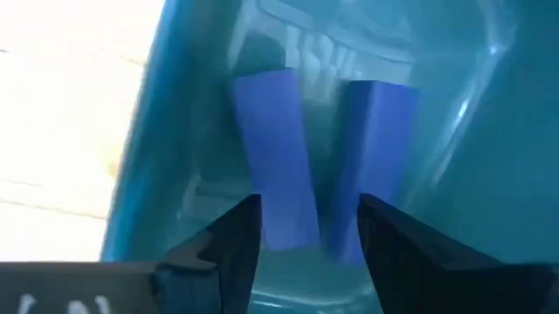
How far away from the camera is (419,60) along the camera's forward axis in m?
0.128

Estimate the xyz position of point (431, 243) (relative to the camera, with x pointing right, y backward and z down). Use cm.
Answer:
(3.6, -6.7, 2.0)

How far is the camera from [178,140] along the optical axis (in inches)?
4.87

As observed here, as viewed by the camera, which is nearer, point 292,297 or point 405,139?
point 405,139

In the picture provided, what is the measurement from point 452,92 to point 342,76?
0.055 meters

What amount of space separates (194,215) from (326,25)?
0.104m

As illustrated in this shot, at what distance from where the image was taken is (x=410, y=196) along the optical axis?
0.146m

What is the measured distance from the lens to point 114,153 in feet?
0.403

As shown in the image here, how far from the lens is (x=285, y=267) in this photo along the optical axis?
6.03 inches

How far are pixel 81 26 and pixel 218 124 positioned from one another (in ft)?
0.207

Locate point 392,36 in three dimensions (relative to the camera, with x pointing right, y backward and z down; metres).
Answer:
(0.049, -0.124, -0.054)

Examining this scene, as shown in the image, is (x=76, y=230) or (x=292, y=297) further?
(x=292, y=297)

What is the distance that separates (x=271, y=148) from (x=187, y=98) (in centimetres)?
4.3

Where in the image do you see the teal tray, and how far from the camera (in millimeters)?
(175,131), 122 millimeters

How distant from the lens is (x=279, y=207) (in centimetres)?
11.5

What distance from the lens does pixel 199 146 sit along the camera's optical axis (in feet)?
0.414

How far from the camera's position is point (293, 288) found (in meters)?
0.158

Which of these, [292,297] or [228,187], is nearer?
[228,187]
